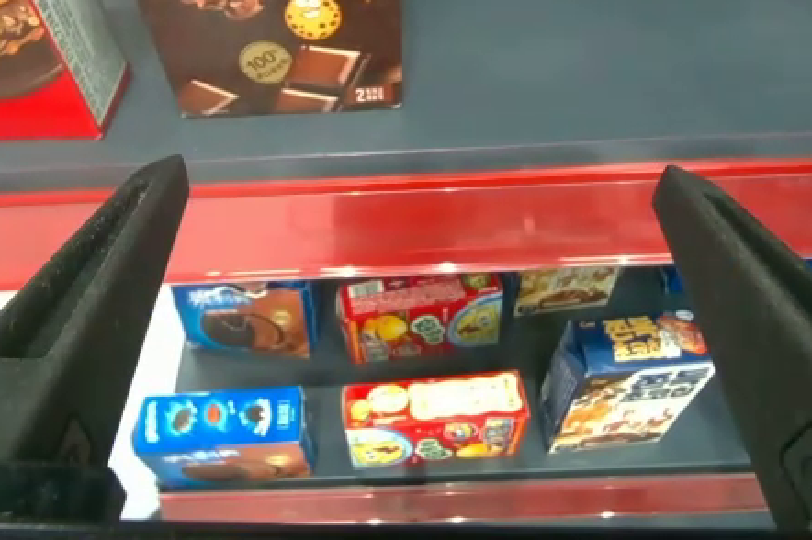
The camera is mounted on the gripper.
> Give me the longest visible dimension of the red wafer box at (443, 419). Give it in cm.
13.9 cm
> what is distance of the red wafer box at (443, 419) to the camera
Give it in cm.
45.0 cm
